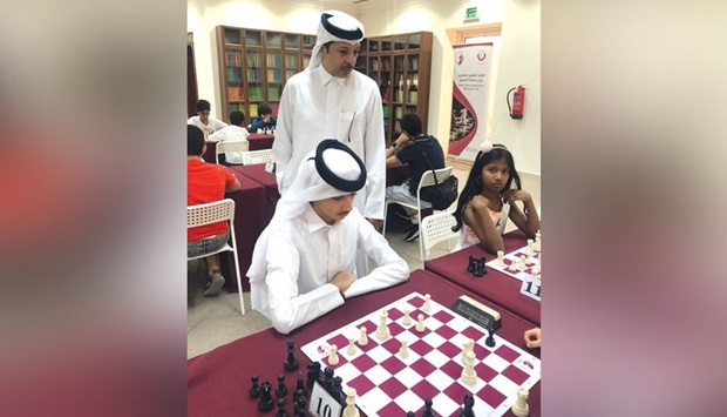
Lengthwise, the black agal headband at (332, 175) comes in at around 0.20m.
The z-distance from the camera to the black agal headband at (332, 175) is 1.77m.
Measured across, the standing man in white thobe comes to 0.48m.
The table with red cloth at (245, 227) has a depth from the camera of 3.04m.
